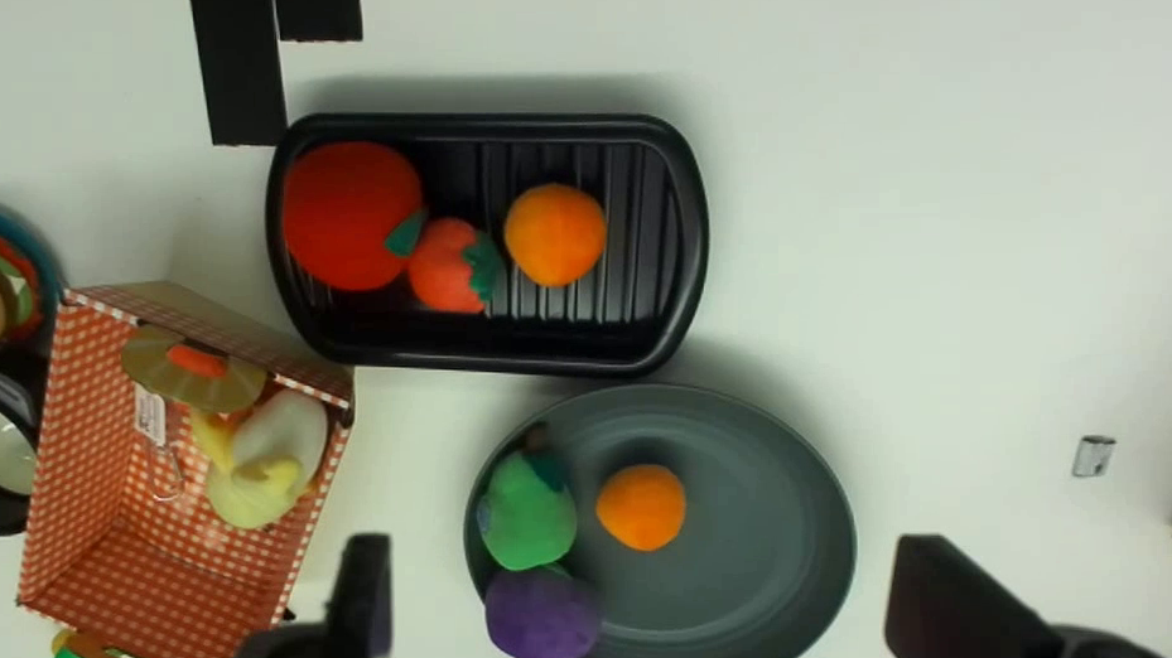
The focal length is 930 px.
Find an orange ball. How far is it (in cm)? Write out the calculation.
Pixel: (553, 219)
Endpoints: (520, 267), (591, 197)
Size in pixels = sqrt((591 - 520)**2 + (267 - 197)**2) = 100 px
Real size ~ 5.5 cm
Depth = focal length * real size / size in pixels = 930 * 5.5 / 100 = 51.1 cm
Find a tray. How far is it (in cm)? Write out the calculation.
Pixel: (598, 327)
Endpoints: (486, 369), (488, 114)
Size in pixels = sqrt((488 - 486)**2 + (369 - 114)**2) = 255 px
Real size ~ 15.0 cm
Depth = focal length * real size / size in pixels = 930 * 15.0 / 255 = 54.7 cm
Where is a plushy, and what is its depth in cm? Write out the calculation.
Pixel: (351, 184)
Endpoints: (353, 141), (353, 290)
Size in pixels = 290 - 141 = 149 px
Real size ~ 8.1 cm
Depth = focal length * real size / size in pixels = 930 * 8.1 / 149 = 50.6 cm
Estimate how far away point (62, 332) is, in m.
0.543
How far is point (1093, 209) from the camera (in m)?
0.501
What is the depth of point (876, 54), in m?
0.482
